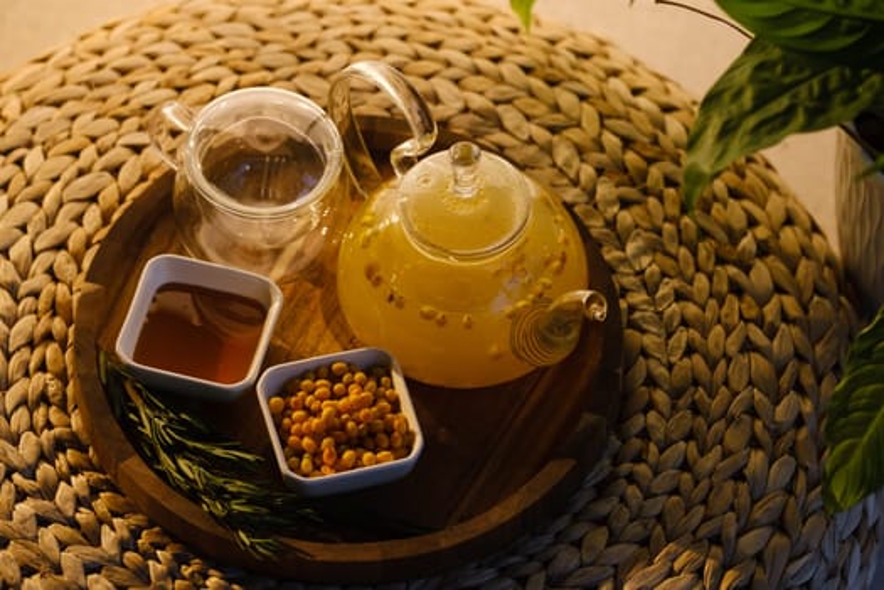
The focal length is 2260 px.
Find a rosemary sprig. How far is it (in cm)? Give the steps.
Position in the image: (206, 466)
Edges: (100, 373), (290, 530)
Apparent size = sqrt((290 - 100)**2 + (530 - 373)**2) = 246 px
Actual size ~ 13.0 cm
Distance = focal length * actual size / apparent size = 2260 * 13.0 / 246 = 119.4 cm
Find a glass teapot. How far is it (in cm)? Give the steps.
Position in the image: (457, 255)
Edges: (332, 86), (537, 366)
Apparent size = sqrt((537 - 332)**2 + (366 - 86)**2) = 347 px
Actual size ~ 18.5 cm
Distance = focal length * actual size / apparent size = 2260 * 18.5 / 347 = 120.5 cm
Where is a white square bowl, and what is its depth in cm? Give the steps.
Position in the image: (356, 474)
Edges: (268, 368), (403, 476)
Apparent size = sqrt((403 - 268)**2 + (476 - 368)**2) = 173 px
Actual size ~ 9.0 cm
Distance = focal length * actual size / apparent size = 2260 * 9.0 / 173 = 117.6 cm
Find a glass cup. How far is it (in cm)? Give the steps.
Position in the image: (255, 179)
Edges: (179, 103), (322, 252)
Apparent size = sqrt((322 - 179)**2 + (252 - 103)**2) = 207 px
Actual size ~ 11.5 cm
Distance = focal length * actual size / apparent size = 2260 * 11.5 / 207 = 125.6 cm
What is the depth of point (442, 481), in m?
1.202
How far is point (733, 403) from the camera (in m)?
1.250
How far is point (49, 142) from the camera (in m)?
1.325
